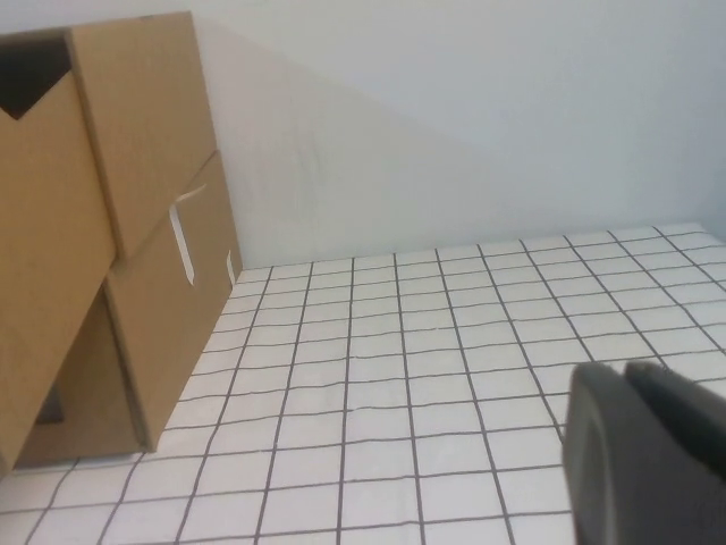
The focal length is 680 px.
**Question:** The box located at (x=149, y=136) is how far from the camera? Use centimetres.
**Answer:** It's 50.0 cm away.

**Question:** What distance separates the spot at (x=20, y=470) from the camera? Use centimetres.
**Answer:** I'd estimate 48.5 cm.

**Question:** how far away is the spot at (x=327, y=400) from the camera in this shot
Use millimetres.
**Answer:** The camera is 514 mm from the spot at (x=327, y=400).

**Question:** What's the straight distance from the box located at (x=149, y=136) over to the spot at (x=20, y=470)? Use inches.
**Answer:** 10.0 in or so.

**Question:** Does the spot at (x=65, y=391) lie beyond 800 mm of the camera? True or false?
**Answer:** False

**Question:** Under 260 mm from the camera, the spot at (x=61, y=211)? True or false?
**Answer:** False

